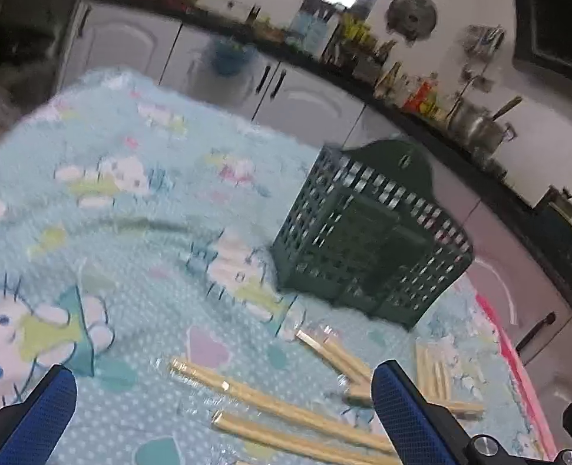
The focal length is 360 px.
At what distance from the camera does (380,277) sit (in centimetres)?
33.7

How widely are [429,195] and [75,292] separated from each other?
0.347m

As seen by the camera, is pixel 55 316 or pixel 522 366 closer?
pixel 55 316

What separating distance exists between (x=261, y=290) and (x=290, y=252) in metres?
0.043

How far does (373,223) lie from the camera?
297 millimetres

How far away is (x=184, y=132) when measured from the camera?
517 millimetres

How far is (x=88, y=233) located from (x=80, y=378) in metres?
0.127

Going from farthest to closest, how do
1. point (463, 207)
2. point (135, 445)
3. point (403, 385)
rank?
point (463, 207)
point (135, 445)
point (403, 385)

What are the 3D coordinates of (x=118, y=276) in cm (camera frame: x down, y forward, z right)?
(2.9, 23.0, -11.5)

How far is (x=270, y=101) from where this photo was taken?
4.642 feet

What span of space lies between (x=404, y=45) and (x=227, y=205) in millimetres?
1950

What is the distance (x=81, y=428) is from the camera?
0.446 ft

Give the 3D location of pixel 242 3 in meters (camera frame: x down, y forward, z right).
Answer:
(-1.204, 1.621, -0.164)

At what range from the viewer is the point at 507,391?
39.4 cm

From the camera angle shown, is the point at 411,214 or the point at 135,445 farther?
the point at 411,214

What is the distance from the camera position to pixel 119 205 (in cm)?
29.7

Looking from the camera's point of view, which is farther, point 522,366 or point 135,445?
point 522,366

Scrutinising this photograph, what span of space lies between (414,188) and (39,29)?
145.9cm

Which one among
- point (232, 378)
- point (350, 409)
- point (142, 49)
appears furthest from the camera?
point (142, 49)

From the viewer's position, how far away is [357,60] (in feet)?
5.822

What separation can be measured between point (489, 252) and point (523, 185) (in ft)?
2.489

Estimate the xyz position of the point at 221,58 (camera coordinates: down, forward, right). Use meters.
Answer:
(-0.651, 1.223, -0.212)

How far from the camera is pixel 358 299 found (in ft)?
1.132
